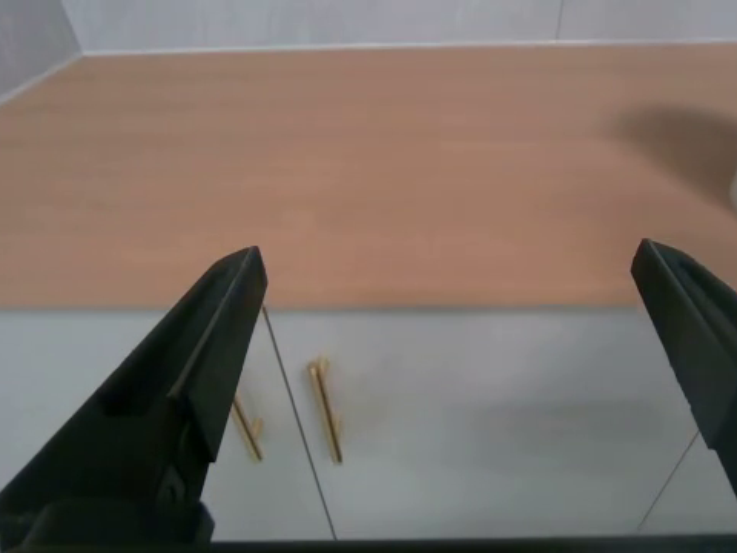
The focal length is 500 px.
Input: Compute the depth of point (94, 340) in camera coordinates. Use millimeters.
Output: 403
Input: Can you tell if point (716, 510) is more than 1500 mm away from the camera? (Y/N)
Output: N
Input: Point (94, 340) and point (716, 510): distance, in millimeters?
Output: 769
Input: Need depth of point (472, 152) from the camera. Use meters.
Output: 0.50
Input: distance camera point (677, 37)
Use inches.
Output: 30
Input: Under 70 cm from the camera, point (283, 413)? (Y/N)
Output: Y
